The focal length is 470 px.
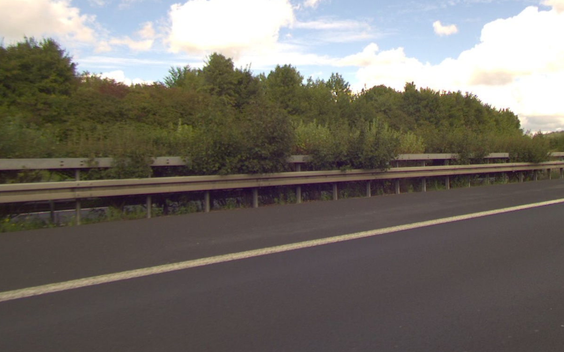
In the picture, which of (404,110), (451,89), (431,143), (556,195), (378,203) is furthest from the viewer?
(451,89)

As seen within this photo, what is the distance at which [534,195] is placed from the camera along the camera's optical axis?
12.5m

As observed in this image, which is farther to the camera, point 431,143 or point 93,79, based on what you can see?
point 93,79

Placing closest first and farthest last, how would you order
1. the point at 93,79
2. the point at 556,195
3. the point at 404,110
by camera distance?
the point at 556,195
the point at 93,79
the point at 404,110

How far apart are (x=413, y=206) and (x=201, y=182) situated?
15.8 feet

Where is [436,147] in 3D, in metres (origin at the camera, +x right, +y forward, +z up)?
(5.79, 16.87, 1.00)

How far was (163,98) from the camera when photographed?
37.9 m

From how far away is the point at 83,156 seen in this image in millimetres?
9370

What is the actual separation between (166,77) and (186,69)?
3.24 m

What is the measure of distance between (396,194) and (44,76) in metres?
28.6

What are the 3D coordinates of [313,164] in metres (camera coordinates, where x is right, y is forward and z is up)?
(0.87, 12.61, 0.32)

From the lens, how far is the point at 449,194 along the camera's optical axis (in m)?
12.9

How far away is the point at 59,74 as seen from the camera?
3363 centimetres

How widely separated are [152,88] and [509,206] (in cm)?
3409

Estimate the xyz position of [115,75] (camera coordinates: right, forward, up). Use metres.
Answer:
(-14.98, 43.08, 8.82)

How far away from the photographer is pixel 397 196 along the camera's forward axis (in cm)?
1225

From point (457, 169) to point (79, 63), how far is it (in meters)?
30.6

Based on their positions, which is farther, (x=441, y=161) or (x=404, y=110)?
(x=404, y=110)

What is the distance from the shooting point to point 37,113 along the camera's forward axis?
31606mm

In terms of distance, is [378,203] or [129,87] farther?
[129,87]

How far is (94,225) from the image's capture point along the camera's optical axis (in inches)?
333

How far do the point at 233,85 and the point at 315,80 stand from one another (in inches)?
759

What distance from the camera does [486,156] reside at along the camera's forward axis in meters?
17.7
